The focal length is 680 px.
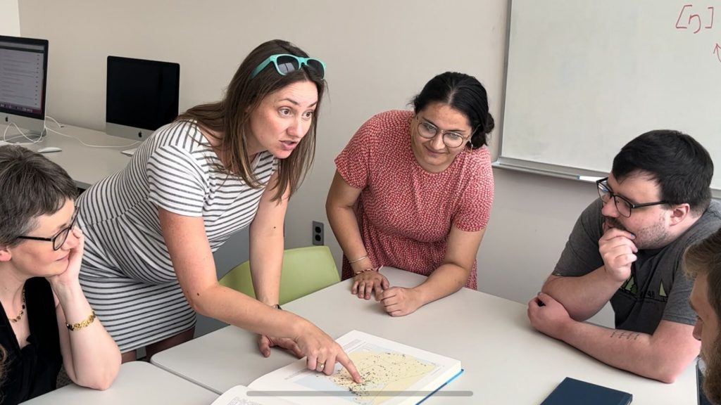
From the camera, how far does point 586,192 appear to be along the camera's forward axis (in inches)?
106

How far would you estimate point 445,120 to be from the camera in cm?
197

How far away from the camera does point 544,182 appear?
2.80 m

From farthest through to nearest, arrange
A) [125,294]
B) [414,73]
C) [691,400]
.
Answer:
[414,73] > [125,294] > [691,400]

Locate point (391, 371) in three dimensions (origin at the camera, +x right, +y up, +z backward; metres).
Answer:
(0.07, -0.36, -1.46)

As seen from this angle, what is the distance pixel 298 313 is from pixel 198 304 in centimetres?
41

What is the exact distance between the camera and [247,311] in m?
1.47

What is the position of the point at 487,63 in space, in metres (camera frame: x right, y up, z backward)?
(0.53, 0.58, -2.84)

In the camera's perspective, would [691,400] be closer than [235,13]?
Yes

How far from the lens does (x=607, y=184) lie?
5.65 ft

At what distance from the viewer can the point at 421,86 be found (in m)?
3.03

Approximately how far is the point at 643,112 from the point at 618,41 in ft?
0.92

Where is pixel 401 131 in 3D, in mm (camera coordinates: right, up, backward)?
(133, 228, -2188)

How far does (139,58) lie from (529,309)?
3.21 m

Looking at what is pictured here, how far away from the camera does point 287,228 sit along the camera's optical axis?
12.3 feet

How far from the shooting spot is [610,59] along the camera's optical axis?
254cm

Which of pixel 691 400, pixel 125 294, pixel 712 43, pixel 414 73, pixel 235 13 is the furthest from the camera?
pixel 235 13

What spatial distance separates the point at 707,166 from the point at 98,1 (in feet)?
12.5

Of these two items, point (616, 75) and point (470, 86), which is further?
point (616, 75)

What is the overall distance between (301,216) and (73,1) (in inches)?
86.6

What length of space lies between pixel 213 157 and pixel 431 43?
1.64 metres

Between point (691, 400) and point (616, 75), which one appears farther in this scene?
point (616, 75)

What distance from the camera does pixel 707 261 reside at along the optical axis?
111 centimetres
